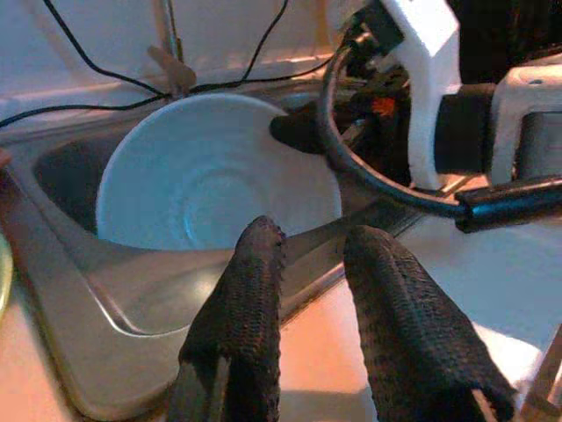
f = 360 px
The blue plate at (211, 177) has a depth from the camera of 10.7 inches.
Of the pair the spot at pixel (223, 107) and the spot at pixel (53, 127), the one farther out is the spot at pixel (53, 127).
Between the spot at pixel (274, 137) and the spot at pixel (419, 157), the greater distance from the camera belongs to the spot at pixel (274, 137).
